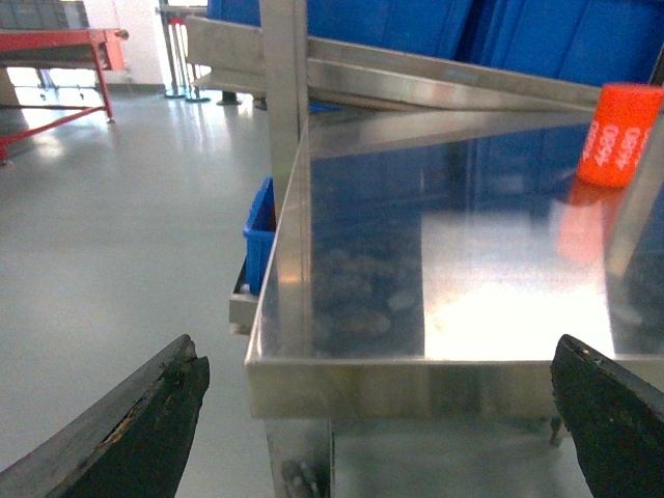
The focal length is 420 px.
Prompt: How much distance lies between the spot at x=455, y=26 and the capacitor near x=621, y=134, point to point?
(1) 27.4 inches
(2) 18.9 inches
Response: 2

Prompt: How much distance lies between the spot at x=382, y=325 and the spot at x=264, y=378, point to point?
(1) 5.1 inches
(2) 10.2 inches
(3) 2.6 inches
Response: 3

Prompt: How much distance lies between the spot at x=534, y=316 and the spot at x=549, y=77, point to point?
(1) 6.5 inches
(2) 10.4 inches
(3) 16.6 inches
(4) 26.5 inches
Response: 4

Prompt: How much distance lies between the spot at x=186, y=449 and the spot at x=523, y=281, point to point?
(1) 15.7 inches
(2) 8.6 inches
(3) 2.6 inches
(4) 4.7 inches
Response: 2

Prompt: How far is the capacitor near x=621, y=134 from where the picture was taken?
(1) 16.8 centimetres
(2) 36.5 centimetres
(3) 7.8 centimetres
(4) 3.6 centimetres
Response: 2

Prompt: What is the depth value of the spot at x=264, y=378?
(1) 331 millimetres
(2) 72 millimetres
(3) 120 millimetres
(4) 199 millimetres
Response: 4

